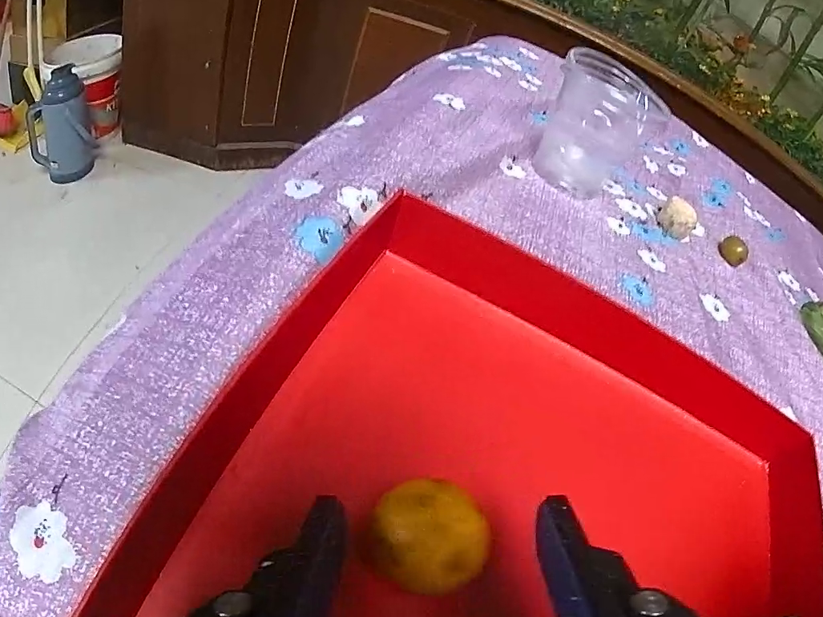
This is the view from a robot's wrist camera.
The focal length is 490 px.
If the two objects switched spots, which would shift left in the camera's view, the cup or the orange at pixel <430, 534>? Answer: the cup
If y grows downward from the top of the photo, does the cup have a smaller y than the orange at pixel <430, 534>? Answer: yes
If the camera pans steadily, which direction, right or left, makes the cup drop out of view soonest? Answer: left
Is the sign of range_to(the cup) minus range_to(the orange at pixel <430, 534>) positive or negative? Answer: positive
